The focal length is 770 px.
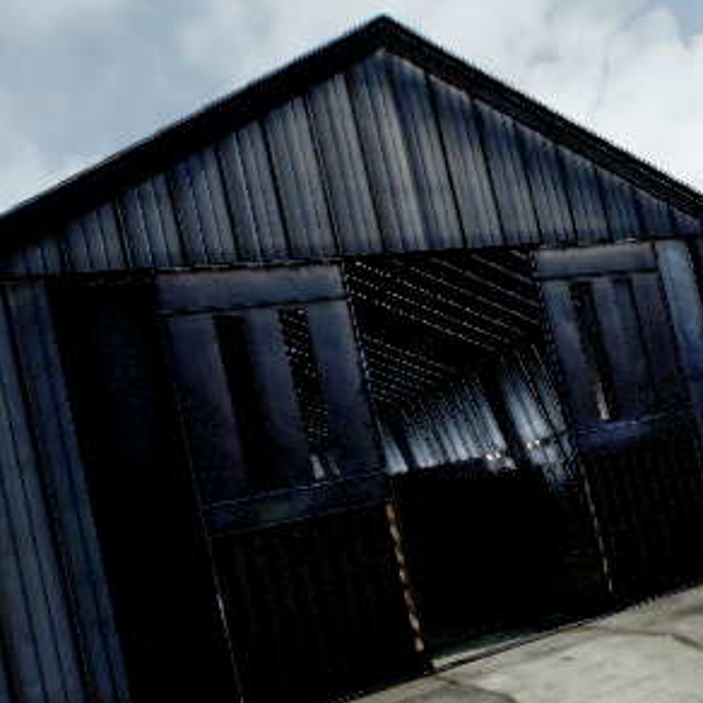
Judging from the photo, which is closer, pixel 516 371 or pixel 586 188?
pixel 586 188

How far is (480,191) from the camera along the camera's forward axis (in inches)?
875

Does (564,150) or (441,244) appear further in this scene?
(564,150)

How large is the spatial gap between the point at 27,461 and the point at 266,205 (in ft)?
26.8

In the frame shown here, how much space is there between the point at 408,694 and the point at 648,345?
12.7 meters

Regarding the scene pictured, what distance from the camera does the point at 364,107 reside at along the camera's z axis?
2165 centimetres

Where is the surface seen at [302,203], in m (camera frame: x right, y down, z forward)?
(-1.13, -3.55, 20.25)

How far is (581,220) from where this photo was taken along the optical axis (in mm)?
23204

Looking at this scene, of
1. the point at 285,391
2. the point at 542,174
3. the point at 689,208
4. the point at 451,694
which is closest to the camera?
the point at 451,694

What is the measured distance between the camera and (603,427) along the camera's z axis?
69.8ft

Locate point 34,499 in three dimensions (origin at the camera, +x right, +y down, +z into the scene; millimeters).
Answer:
(-6477, 3128, 16297)

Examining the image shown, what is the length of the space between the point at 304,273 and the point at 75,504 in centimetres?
755

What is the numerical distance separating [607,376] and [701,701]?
10.7 metres

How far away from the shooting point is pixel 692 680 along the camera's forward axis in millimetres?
13813

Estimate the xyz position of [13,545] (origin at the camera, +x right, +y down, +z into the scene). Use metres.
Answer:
(-6.81, 3.99, 15.91)

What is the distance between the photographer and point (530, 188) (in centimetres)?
2286

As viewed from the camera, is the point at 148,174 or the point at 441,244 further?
the point at 441,244

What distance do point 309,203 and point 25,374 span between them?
25.8 feet

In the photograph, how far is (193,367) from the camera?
18.0 m

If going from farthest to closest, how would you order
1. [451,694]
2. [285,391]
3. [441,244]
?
[441,244] > [285,391] > [451,694]

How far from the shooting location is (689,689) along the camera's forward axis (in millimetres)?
13482

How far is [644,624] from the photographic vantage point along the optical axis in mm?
17517

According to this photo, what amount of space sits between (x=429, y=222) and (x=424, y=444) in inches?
1194
